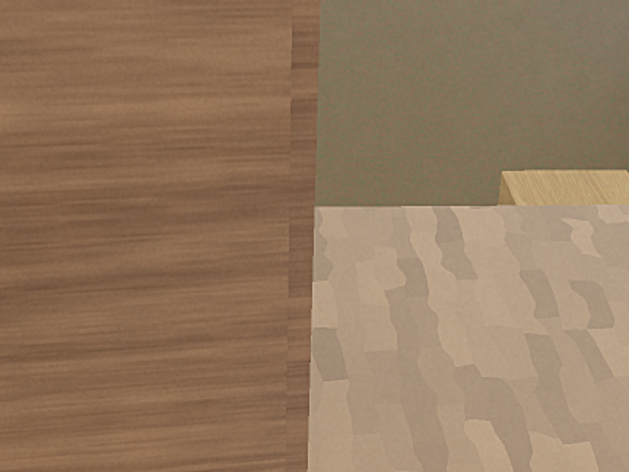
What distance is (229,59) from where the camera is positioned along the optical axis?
0.328 meters

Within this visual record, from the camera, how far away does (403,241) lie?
0.911 m

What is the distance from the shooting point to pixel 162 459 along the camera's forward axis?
39.3cm

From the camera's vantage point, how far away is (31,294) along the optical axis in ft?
1.163

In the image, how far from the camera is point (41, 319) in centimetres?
35.9

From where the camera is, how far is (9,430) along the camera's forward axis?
377 mm

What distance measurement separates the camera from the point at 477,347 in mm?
793

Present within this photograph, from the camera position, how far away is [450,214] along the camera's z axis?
37.42 inches

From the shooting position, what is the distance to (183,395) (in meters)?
0.381
